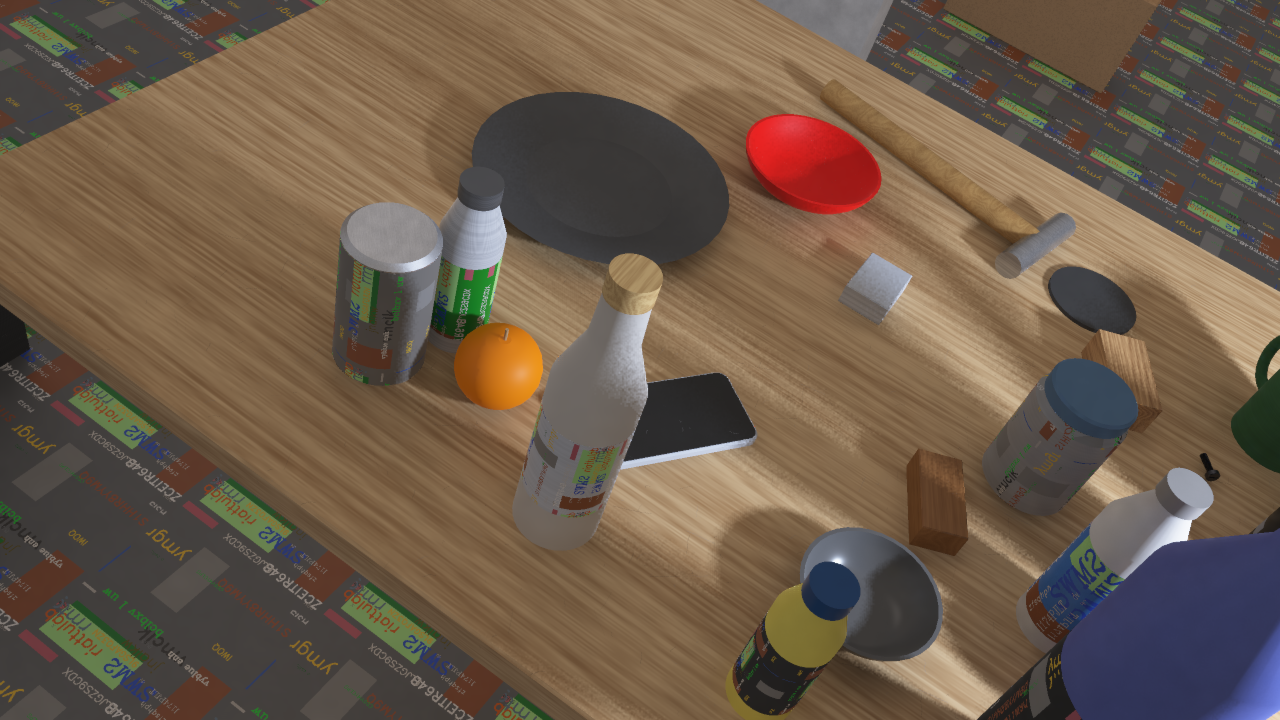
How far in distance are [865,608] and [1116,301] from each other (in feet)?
1.580

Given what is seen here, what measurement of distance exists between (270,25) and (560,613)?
6.923 ft

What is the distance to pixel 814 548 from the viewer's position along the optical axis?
2.561 ft

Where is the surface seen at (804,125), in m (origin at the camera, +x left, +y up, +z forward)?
(-0.160, 0.229, 1.117)

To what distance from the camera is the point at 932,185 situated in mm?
1150

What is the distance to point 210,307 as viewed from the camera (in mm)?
826

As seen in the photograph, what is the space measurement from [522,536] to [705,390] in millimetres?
197

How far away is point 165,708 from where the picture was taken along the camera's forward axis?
4.873 ft

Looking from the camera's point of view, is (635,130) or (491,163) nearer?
(491,163)

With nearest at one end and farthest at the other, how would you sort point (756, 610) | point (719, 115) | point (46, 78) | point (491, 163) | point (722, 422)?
point (756, 610)
point (722, 422)
point (491, 163)
point (719, 115)
point (46, 78)

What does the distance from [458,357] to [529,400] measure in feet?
0.224

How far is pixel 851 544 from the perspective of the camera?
2.627ft

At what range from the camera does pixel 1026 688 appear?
637 mm

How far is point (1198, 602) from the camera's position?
52.6 cm

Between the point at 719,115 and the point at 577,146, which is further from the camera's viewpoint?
the point at 719,115

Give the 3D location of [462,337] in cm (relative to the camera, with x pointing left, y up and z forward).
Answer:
(13.0, 1.6, 84.1)

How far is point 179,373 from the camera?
2.564 ft
